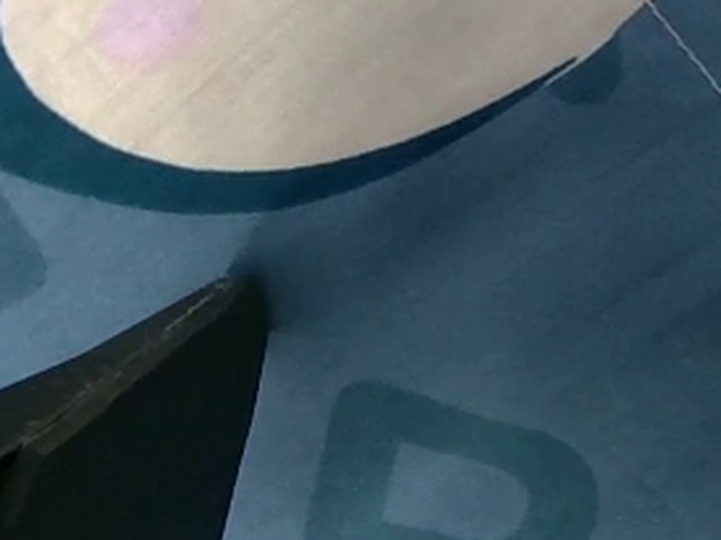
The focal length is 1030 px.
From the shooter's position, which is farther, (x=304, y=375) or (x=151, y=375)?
(x=304, y=375)

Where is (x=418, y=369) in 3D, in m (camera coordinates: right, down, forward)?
(0.009, 0.014, 0.153)

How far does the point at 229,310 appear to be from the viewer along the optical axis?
14.1 cm

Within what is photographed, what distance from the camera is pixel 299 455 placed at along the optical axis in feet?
0.53

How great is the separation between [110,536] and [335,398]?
0.06 metres

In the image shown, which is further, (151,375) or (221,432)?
(221,432)

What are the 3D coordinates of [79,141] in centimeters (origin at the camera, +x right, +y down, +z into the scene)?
(-3.8, -1.8, 14.8)

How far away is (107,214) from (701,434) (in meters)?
0.09

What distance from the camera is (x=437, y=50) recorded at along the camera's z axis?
0.441 feet

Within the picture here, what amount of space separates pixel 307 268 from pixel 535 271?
1.28 inches

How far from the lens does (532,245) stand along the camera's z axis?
143mm

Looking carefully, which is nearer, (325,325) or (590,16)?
(590,16)

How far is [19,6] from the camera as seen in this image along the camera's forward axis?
0.465 feet

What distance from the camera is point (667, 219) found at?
0.14 metres

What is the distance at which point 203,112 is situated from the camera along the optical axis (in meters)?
0.14

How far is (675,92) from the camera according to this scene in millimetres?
131

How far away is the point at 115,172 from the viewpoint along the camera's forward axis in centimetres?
14.9

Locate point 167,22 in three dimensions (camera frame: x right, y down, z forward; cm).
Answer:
(-2.5, -3.3, 13.9)

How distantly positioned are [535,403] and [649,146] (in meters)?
0.04

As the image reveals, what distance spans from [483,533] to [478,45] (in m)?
0.08

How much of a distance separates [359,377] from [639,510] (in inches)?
1.87
